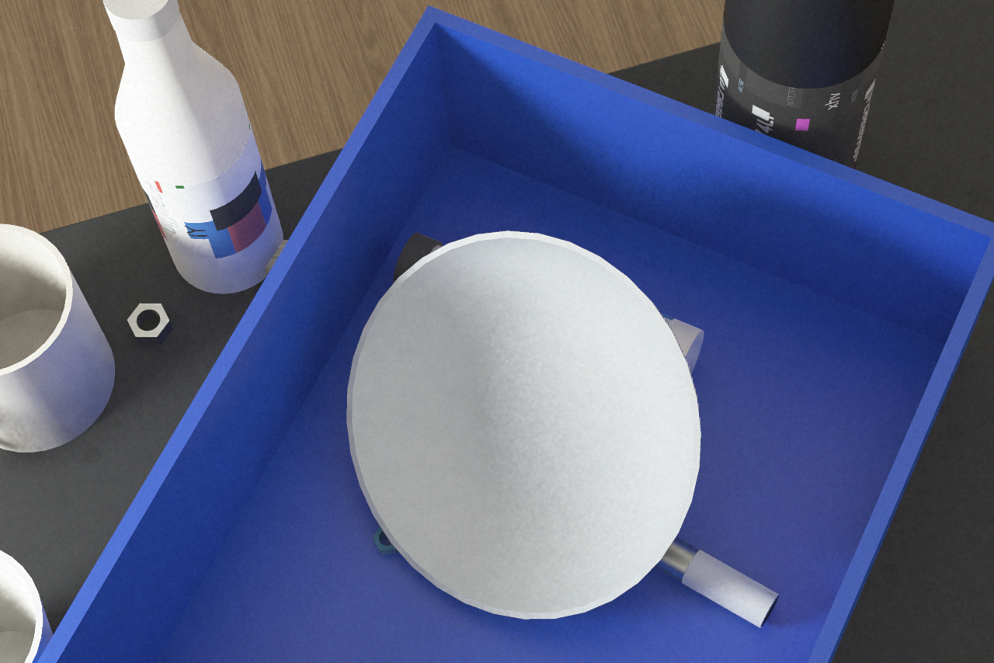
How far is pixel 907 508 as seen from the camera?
3.197ft

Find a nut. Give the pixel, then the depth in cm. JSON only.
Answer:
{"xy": [145, 314], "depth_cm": 103.4}

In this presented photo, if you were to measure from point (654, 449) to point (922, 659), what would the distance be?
0.534 ft

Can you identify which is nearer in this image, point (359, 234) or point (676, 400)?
point (676, 400)

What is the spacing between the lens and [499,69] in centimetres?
97.7

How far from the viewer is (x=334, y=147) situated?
204.9cm

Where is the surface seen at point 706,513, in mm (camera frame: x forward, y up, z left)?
(975, -90, -103)

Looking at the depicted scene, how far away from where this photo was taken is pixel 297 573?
971 mm

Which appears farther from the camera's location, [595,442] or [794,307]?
[794,307]

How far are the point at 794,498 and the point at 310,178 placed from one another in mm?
312

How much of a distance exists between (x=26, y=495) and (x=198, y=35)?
1.190 meters

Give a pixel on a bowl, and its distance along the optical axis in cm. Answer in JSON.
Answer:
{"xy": [523, 425], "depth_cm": 97.0}

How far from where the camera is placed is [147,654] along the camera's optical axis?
939 mm

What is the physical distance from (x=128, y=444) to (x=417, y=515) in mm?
156

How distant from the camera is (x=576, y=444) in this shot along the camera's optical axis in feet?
3.144

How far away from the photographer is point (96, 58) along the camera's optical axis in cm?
210.9

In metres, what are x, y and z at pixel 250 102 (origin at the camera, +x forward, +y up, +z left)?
(2.077, 0.240, 0.259)

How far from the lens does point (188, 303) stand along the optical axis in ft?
3.415

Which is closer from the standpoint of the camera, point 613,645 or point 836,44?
point 836,44
